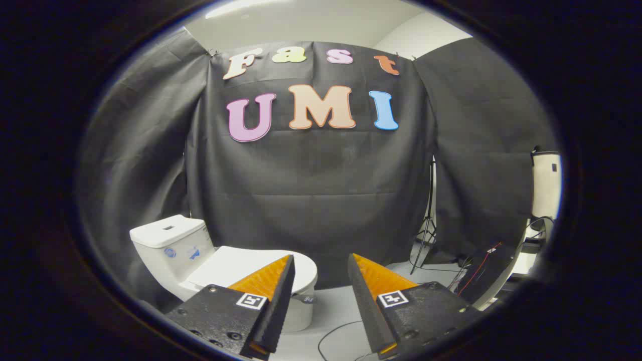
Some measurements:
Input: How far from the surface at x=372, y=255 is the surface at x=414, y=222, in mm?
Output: Best guess: 372 mm.
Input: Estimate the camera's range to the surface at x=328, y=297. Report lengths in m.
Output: 0.626 m or so.
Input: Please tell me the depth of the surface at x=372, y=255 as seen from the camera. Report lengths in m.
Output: Close to 0.865 m.
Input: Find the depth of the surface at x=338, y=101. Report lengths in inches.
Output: I'd estimate 28.7 in.
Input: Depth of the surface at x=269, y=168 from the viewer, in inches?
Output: The surface at x=269, y=168 sits about 28.4 in away.
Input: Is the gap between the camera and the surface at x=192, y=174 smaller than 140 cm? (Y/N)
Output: Y
